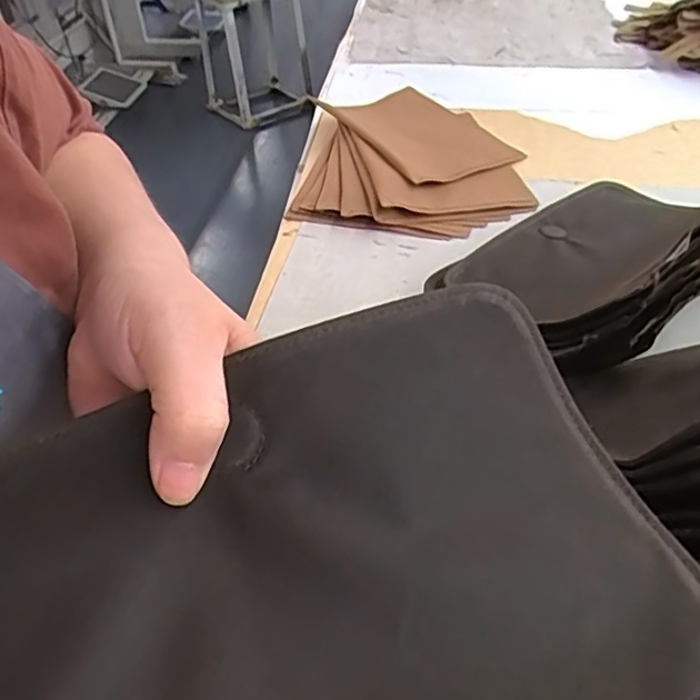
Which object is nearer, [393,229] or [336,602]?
[336,602]

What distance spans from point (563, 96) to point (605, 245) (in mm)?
443

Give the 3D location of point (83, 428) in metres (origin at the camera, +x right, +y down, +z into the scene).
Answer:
(-0.080, 0.024, 0.190)

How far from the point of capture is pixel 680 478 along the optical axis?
9.32 inches

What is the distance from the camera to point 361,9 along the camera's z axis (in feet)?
2.96

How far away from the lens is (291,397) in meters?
0.20

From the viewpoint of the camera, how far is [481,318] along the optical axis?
0.719 feet

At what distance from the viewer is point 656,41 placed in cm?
82.3

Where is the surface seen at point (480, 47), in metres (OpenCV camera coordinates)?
(0.164, -0.381, 0.789)

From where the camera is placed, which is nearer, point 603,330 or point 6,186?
point 6,186

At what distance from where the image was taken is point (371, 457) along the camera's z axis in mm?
195

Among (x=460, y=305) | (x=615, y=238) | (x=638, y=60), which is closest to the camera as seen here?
(x=460, y=305)

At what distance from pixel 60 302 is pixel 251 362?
3.93 inches

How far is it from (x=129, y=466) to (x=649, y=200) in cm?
48.4

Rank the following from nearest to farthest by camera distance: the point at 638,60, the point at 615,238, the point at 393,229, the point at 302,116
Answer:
the point at 615,238 < the point at 393,229 < the point at 638,60 < the point at 302,116

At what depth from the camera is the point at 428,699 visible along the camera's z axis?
0.538 ft

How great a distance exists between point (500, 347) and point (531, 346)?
0.039 ft

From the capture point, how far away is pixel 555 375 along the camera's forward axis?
22.0 centimetres

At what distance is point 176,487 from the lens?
0.18 meters

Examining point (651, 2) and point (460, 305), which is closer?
point (460, 305)

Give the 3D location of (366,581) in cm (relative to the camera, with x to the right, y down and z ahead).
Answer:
(0.5, 6.6, 18.0)

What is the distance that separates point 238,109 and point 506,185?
192.0 cm
